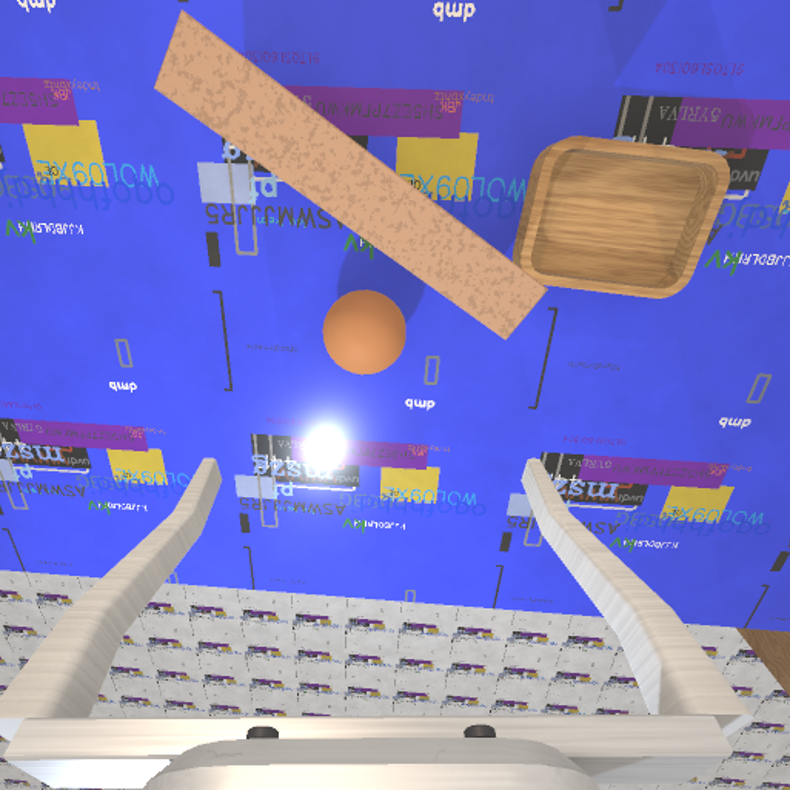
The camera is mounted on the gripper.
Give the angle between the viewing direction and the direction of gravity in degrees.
23°
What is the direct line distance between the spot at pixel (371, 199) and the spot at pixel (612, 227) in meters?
0.214 m
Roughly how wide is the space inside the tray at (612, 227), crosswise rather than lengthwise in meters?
0.083 m
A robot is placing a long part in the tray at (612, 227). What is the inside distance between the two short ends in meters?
0.112 m
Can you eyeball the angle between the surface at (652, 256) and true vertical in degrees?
90°
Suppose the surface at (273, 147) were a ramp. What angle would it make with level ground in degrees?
0°
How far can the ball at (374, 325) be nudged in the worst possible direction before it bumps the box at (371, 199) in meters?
0.035 m
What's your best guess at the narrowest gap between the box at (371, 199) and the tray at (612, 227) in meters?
0.010 m
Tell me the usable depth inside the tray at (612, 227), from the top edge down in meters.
0.021 m
